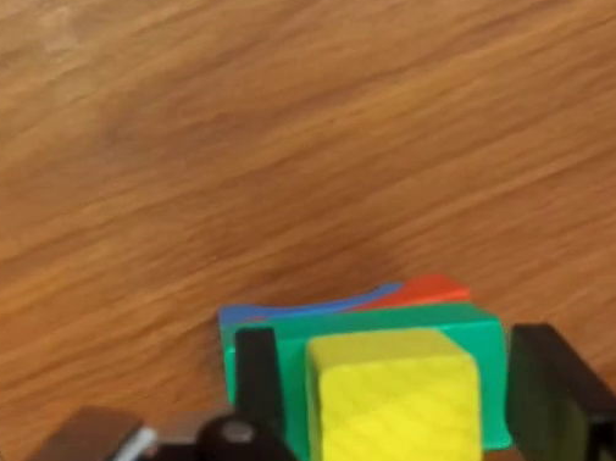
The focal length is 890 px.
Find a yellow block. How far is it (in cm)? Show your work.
Pixel: (393, 377)
Edges: (311, 428), (479, 420)
Apparent size = √((479 - 311)² + (428 - 420)²) = 168 px
Actual size ≈ 3.0 cm
Depth = focal length × actual size / apparent size = 890 × 3.0 / 168 = 15.9 cm
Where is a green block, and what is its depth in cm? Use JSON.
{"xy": [458, 318], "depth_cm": 19.3}
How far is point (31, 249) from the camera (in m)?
0.274
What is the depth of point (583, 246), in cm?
27.8
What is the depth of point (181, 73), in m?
0.268
